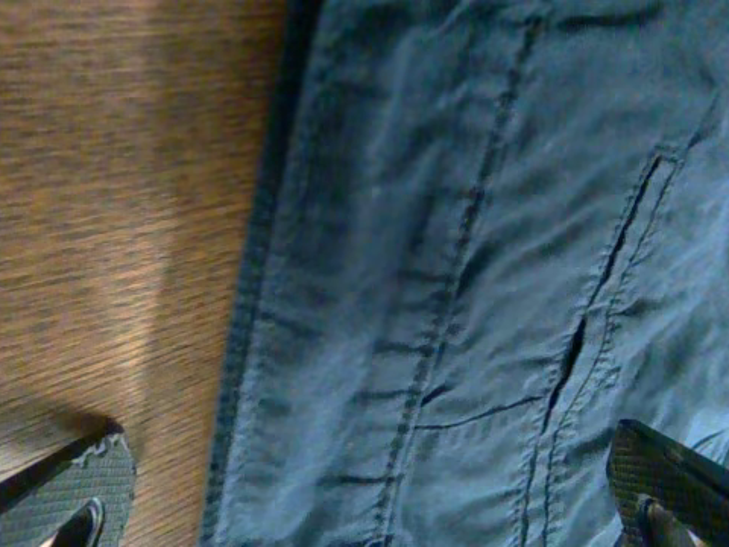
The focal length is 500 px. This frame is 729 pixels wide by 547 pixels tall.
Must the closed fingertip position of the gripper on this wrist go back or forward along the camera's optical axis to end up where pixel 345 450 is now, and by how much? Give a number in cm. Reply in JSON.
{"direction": "forward", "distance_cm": 3.4}

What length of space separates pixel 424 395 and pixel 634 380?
0.108m

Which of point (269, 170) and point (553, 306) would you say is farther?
point (553, 306)

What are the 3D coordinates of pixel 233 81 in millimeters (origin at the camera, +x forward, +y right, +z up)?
(85, -23, 33)

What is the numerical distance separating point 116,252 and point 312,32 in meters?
0.052

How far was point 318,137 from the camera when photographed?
0.095 metres

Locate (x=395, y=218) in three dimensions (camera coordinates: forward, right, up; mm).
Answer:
(110, 7, 12)

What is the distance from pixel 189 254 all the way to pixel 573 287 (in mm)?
117

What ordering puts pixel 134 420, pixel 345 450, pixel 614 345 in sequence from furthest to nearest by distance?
pixel 614 345, pixel 345 450, pixel 134 420

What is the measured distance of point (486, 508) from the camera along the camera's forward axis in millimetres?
172

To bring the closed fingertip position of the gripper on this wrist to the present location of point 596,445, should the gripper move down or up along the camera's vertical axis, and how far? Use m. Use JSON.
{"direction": "down", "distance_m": 0.035}

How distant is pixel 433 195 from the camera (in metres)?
0.113

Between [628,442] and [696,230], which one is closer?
[628,442]

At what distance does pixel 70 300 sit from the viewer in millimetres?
85

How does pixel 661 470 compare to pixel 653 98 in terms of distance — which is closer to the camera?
pixel 661 470

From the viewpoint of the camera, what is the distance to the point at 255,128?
90mm

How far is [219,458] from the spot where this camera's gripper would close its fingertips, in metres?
0.039

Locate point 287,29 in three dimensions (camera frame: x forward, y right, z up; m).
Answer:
(0.086, -0.013, 0.043)

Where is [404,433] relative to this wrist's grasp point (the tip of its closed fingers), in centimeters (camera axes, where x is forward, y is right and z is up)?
(4.2, 1.0, -1.1)

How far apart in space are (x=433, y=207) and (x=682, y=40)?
0.306ft

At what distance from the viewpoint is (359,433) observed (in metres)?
0.129

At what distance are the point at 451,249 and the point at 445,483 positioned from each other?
0.264 ft

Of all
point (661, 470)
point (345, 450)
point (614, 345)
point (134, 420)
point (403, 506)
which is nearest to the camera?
point (661, 470)

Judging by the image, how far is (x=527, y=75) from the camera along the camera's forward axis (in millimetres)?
115

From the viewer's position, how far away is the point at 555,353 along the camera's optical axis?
161 millimetres

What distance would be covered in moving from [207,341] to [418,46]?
2.86 inches

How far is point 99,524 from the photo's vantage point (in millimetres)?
85
